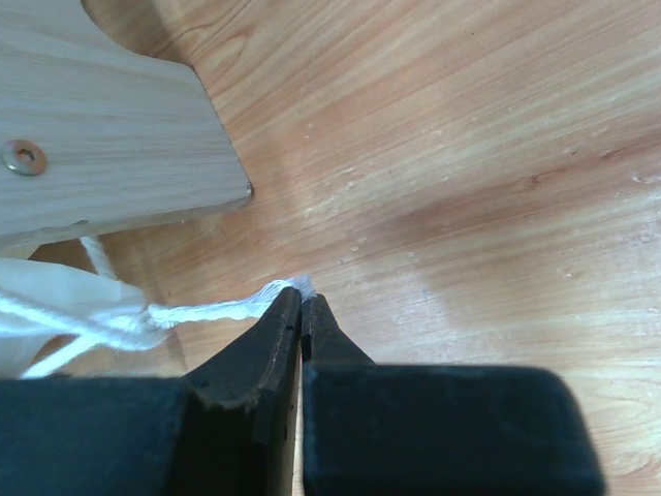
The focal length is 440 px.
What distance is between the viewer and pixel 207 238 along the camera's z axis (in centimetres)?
23.3

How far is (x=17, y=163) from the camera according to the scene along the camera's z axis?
0.413ft

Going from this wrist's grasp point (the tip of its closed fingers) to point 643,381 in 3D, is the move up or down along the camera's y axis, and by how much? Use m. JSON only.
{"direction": "down", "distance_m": 0.027}

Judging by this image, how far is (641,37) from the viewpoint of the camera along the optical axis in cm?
13.2

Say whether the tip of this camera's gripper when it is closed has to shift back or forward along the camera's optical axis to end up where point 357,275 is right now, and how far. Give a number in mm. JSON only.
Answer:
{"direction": "forward", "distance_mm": 44}

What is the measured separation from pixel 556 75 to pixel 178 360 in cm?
23.8

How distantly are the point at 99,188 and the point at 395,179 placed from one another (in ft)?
0.354

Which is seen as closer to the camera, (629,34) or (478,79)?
(629,34)

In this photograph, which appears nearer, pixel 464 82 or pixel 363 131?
pixel 464 82

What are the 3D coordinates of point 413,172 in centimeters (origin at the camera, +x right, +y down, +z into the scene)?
(3.2, -3.0, 17.3)

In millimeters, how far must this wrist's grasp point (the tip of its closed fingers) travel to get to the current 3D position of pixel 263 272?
73

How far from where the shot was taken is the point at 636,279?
0.143 m

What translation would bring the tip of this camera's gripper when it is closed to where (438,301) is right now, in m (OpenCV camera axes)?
(0.052, 0.004, 0.028)

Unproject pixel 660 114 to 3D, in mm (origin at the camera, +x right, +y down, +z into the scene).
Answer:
(99, -40, 133)

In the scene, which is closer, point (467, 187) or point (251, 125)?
point (467, 187)

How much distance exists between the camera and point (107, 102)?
6.47 inches

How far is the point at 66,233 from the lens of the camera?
13.6cm

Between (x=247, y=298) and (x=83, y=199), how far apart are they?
0.340 ft

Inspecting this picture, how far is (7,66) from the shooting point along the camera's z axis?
138 mm

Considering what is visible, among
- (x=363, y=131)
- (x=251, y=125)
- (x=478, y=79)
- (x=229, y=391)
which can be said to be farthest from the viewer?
(x=251, y=125)

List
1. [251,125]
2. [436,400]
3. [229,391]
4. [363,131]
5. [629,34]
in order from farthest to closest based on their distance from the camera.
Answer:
[251,125]
[363,131]
[629,34]
[229,391]
[436,400]

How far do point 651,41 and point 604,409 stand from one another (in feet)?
0.390

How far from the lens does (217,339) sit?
0.244 meters

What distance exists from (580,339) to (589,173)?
0.057 metres

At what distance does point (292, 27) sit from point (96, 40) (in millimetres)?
80

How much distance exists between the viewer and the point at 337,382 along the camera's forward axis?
0.110ft

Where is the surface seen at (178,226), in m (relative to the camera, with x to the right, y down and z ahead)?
(-0.084, -0.012, 0.243)
